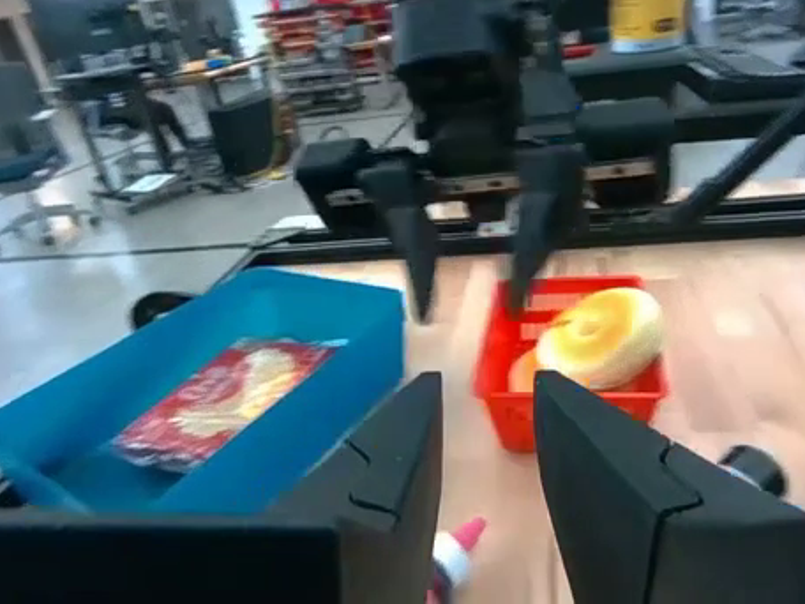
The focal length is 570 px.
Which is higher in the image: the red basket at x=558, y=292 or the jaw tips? The red basket at x=558, y=292
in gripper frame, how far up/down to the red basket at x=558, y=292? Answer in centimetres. Down: 10.2 cm
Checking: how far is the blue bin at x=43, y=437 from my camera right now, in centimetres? Approximately 39.9 cm
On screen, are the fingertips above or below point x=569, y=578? Above
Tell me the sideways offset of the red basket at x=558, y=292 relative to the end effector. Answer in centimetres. Right: 8.4 cm
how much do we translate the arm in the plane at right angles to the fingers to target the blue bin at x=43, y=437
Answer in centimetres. Left: 29.0 cm and down: 17.7 cm
